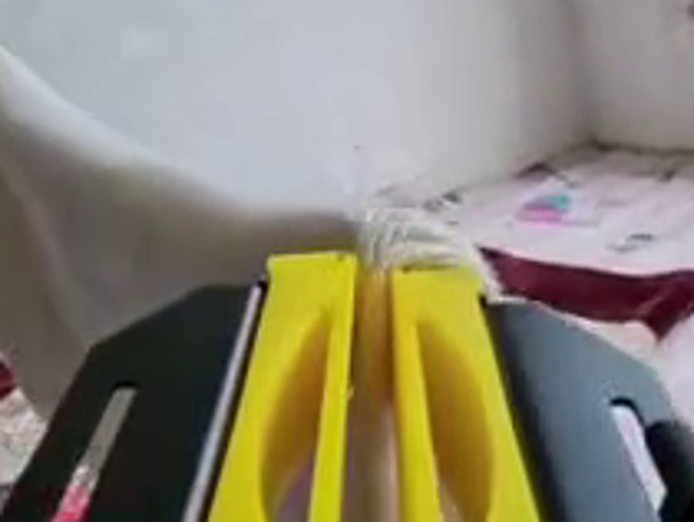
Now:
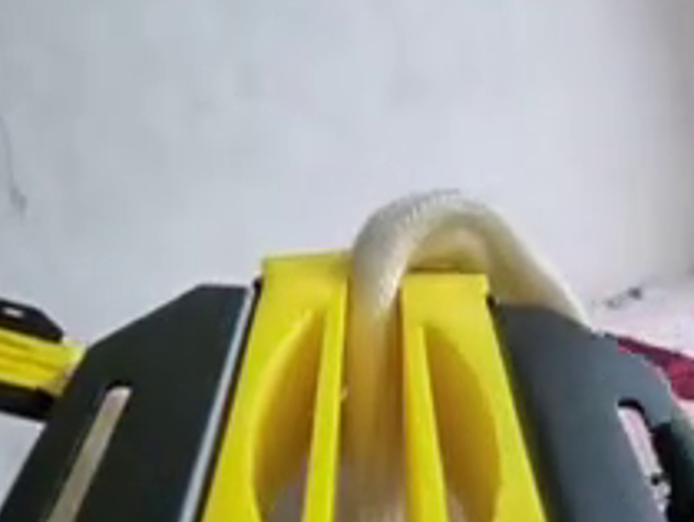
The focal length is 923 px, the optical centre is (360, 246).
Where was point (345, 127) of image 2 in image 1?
[169, 18]
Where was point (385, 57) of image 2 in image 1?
out of view
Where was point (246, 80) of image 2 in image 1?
out of view
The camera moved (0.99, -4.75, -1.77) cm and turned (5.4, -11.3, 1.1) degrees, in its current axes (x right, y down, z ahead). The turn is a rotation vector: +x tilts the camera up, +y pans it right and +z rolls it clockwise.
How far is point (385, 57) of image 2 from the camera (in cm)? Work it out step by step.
Match in image 1: out of view, so can't triangulate
Depth by eye ~ 280.3 cm
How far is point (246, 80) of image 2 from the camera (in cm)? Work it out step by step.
Match in image 1: out of view, so can't triangulate
Depth by eye ~ 266.0 cm
